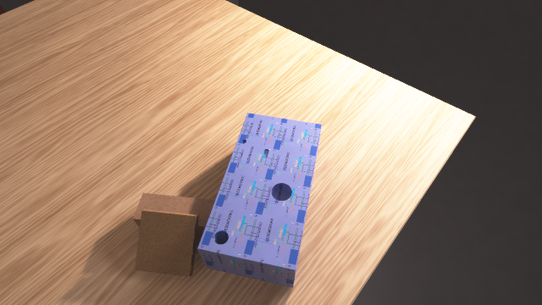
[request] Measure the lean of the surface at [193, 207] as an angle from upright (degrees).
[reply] 90
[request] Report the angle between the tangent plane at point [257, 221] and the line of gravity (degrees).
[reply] 90
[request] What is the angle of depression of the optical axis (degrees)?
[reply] 53
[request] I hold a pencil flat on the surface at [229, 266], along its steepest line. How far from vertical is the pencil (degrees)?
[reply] 0
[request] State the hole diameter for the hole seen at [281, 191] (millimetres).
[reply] 26
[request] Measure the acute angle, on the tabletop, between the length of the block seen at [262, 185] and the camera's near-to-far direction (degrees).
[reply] 14
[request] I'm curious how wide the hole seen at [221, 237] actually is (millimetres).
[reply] 17
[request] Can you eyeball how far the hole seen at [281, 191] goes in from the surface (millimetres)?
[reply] 16
